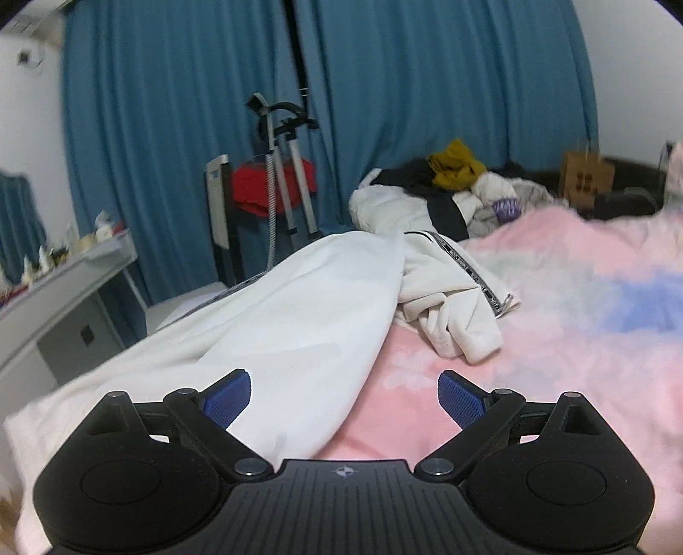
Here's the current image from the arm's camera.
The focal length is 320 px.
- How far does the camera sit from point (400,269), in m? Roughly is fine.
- Around 0.39 m.
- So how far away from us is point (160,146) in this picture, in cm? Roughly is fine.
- Around 134 cm.
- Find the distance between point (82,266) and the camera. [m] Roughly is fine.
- Around 1.02 m.
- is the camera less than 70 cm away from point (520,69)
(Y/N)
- N.
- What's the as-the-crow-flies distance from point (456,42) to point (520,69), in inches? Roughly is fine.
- Around 16 in.
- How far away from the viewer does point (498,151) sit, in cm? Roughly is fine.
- Around 150 cm.
